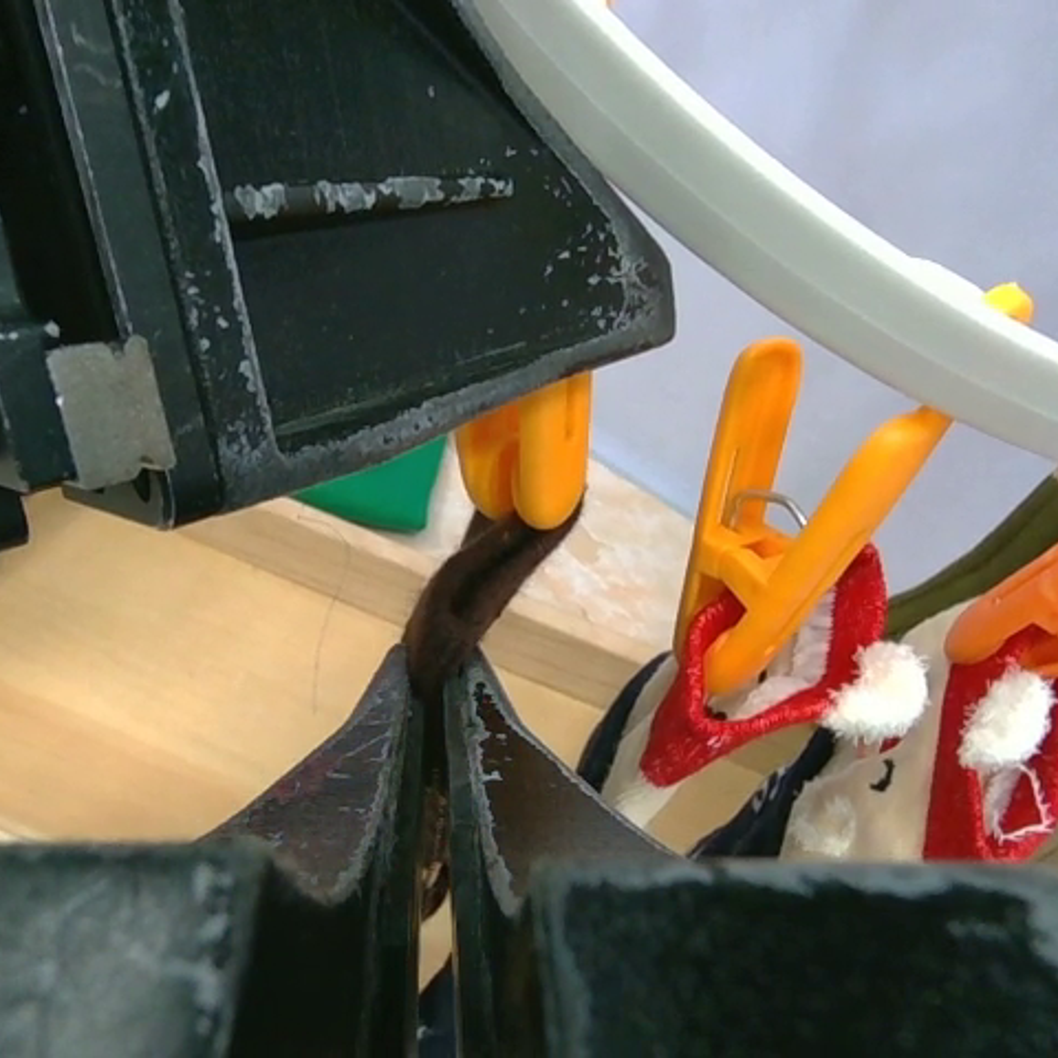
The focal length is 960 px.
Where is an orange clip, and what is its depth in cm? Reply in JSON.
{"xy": [521, 441], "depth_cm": 13.7}
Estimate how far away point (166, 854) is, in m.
0.033
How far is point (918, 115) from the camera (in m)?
0.496
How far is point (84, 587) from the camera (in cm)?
50.8
